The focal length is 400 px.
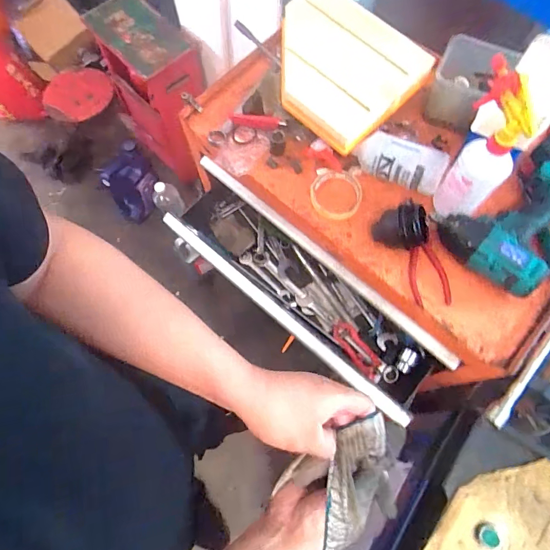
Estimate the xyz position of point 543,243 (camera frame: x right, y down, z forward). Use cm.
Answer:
(40.4, -4.8, 59.7)

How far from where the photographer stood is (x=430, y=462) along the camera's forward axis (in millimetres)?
667

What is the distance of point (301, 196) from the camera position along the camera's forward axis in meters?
0.692

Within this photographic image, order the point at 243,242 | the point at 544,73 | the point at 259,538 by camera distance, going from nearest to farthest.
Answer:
the point at 259,538 → the point at 544,73 → the point at 243,242

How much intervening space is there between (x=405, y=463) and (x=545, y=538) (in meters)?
0.234

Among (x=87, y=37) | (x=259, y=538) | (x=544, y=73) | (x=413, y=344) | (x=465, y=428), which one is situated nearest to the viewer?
(x=259, y=538)

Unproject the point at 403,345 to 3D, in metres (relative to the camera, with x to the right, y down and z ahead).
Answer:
(0.265, 0.145, 0.819)

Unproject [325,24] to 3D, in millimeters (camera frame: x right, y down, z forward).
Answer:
(86, -425, 676)

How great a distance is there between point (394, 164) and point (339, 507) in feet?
1.582

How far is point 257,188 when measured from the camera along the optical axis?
0.737m

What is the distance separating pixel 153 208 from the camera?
5.824ft

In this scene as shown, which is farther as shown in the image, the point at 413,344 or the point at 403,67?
the point at 413,344

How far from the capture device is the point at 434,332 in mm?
641

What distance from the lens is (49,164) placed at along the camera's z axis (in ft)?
6.638

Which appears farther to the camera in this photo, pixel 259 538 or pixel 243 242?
pixel 243 242

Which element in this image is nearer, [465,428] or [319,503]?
[319,503]

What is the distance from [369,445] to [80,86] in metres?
1.846

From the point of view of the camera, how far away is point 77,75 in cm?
173.4

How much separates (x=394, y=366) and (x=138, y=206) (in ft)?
4.485

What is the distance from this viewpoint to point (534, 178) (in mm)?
615

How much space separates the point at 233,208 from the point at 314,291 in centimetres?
28.1

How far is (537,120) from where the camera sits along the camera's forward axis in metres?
0.578

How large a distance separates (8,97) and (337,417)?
2.192 meters
